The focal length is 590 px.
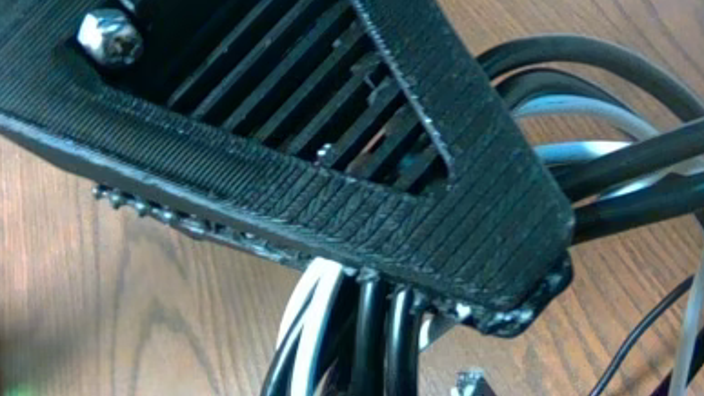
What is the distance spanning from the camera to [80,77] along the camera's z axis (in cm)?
7.9

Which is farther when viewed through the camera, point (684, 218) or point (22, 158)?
point (22, 158)

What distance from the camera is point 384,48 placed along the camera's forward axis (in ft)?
0.249

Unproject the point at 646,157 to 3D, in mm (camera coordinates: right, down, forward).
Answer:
(43, -6, 83)

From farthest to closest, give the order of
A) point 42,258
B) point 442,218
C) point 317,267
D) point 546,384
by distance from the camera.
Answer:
point 42,258, point 546,384, point 317,267, point 442,218

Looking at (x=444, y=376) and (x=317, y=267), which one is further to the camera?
(x=444, y=376)

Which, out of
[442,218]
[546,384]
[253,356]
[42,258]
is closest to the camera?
[442,218]

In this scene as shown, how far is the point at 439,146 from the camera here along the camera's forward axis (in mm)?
72

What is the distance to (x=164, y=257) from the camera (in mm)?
483

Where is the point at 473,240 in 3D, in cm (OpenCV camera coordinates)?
(1.4, 0.5, 6.8)

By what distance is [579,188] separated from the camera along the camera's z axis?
83 millimetres

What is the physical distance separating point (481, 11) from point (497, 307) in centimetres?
45.7

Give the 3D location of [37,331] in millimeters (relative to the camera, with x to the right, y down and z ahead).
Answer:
(-257, 110, 496)

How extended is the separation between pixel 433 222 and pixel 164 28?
0.046 metres

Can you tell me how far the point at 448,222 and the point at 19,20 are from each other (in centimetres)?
6.2

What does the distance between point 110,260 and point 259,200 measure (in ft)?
1.554

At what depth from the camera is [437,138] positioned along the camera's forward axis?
0.072 m

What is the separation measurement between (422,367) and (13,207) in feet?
1.485

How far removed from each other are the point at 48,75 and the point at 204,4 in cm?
2.2

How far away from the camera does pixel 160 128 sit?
0.250ft

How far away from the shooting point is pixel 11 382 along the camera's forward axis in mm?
479

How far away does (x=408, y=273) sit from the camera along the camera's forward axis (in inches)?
2.74

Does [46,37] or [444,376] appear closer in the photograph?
[46,37]
